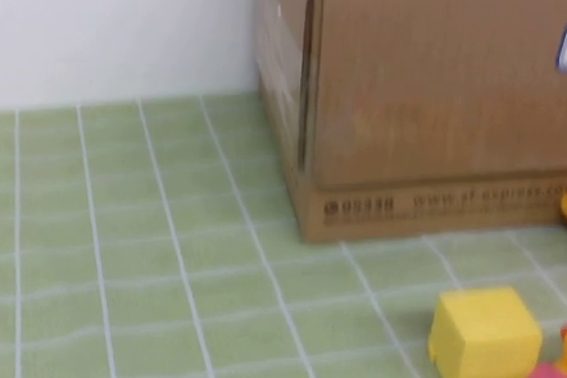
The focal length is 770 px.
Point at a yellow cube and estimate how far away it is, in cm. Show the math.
Location: (484, 336)
Edges: (428, 347), (542, 337)
Apparent span = sqrt((542 - 428)^2 + (347 - 337)^2) = 114 px
True span ≈ 5.5 cm
Depth = focal length * true span / apparent span = 770 * 5.5 / 114 = 37.1 cm
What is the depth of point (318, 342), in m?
0.41
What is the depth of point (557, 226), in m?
0.47
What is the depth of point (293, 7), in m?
0.42
